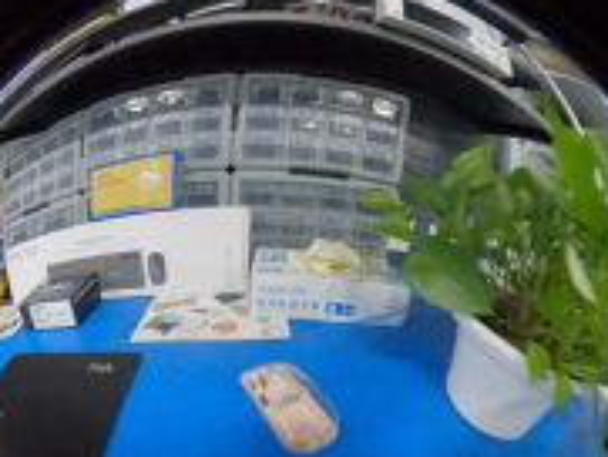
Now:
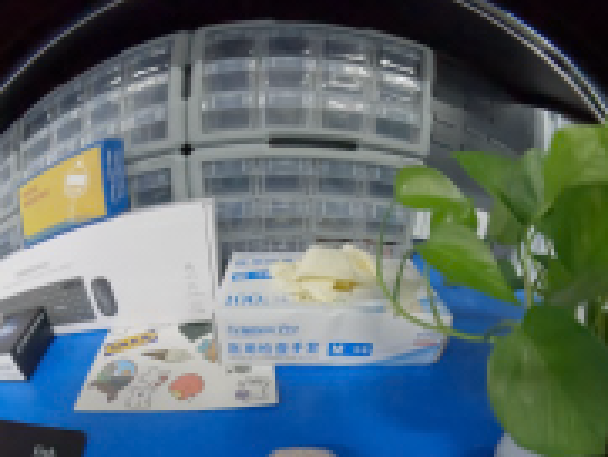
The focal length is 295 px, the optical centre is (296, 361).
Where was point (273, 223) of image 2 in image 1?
[287, 229]
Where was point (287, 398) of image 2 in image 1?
[296, 338]
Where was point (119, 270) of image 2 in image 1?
[174, 249]
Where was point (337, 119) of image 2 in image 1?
[336, 157]
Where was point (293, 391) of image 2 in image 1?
[301, 335]
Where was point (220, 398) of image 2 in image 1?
[249, 334]
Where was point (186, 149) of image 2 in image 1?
[230, 169]
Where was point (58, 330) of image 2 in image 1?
[105, 295]
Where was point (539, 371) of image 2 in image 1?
[431, 265]
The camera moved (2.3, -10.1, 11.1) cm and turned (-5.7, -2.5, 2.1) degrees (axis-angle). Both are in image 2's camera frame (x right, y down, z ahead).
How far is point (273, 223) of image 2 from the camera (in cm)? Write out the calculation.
Same point in image 1: (287, 229)
Lens distortion: too large to triangulate
Depth by eye ≈ 32.8 cm
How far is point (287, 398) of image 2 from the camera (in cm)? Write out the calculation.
Same point in image 1: (296, 338)
Lens distortion: small
Corrected for the turn = (296, 338) rotated by (5.7, 2.5, -2.1) degrees = (308, 308)
Parallax in y = 308 − 398 = -90 px
Pixels from centre = 308 − 361 = -53 px
Depth = (focal length × move down − pixels from centre × move ahead) / parallax = (295 × (-10.1) − (-53) × 11.1) / (-90) = (-2979.5 − (-588.3)) / (-90) = -2391.2 / (-90) = 26.6 cm
